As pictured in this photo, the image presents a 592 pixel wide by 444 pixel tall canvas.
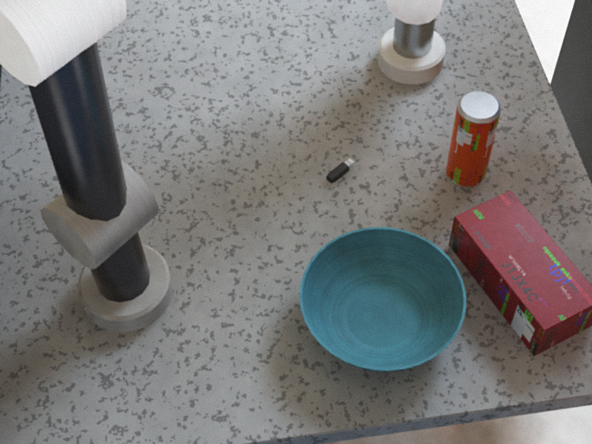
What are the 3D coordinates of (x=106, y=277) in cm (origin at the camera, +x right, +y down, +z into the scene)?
(-21.5, 6.3, 101.9)

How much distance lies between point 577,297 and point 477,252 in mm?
125

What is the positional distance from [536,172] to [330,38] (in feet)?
1.240

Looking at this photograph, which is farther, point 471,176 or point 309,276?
point 471,176

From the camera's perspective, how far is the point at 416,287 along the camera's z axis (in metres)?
1.090

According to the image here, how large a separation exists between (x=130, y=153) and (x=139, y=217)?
0.302 meters

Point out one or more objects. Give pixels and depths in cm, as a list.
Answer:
- can (472, 138): 110.7 cm
- box (522, 271): 103.8 cm

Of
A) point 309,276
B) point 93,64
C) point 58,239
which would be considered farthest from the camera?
point 309,276

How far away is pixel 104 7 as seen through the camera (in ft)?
2.312

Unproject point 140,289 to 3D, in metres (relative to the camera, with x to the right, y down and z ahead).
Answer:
(-0.182, 0.080, 1.059)

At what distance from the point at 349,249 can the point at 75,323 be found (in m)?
0.343

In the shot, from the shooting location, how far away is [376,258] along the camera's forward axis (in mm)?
1102

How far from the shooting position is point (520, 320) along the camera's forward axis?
1037 mm

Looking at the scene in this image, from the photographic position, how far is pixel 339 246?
108.5 centimetres

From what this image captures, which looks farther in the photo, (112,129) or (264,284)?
(264,284)

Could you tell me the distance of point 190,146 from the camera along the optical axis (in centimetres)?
124.4

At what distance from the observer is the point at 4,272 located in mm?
1131

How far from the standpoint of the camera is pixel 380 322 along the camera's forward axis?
3.517ft
